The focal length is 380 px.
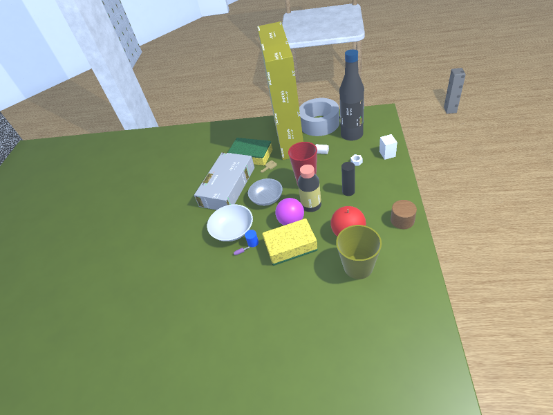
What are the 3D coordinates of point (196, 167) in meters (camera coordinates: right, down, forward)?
(-0.219, -0.111, 1.053)

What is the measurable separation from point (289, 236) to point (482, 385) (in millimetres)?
906

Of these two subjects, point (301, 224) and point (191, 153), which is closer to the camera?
point (301, 224)

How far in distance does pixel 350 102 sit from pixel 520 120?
5.070 ft

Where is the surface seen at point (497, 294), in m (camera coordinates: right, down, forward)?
(0.809, 0.318, 1.408)

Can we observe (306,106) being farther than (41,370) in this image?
Yes

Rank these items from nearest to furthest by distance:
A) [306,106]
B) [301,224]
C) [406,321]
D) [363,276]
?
[406,321] < [363,276] < [301,224] < [306,106]

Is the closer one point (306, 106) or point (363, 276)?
point (363, 276)

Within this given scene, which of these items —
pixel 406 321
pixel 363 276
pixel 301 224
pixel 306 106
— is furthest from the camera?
pixel 306 106

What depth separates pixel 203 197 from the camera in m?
0.91

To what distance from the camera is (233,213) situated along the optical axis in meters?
0.90

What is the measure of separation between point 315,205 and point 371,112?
1.306ft

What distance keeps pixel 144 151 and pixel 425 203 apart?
123.3 cm

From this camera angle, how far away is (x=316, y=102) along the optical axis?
1.09 meters

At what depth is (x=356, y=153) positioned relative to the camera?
39.12 inches

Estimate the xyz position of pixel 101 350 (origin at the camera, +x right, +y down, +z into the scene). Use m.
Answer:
(-0.333, 0.271, 0.730)

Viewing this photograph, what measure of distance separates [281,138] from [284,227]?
263 millimetres

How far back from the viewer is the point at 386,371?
629mm

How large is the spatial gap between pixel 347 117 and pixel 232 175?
12.87 inches

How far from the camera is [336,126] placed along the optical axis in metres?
1.07

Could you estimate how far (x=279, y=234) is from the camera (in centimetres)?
80.5

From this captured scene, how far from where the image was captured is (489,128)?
2.01 m

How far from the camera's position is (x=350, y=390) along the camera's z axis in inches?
24.32
